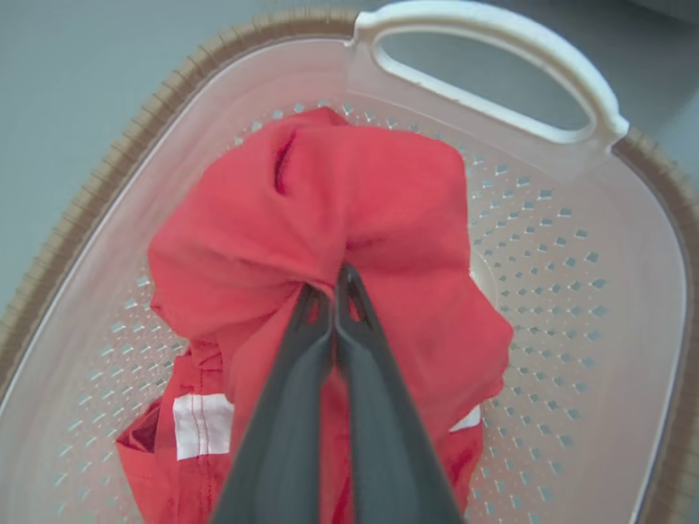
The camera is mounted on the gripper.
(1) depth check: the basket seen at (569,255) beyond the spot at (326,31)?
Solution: Yes.
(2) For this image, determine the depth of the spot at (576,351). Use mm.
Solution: 172 mm or so.
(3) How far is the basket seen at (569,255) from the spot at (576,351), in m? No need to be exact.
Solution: 0.05 m
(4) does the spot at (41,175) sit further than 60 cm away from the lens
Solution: No.
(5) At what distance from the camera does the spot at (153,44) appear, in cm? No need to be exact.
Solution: I'd estimate 33 cm.
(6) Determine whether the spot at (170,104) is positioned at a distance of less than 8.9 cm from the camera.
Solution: No.
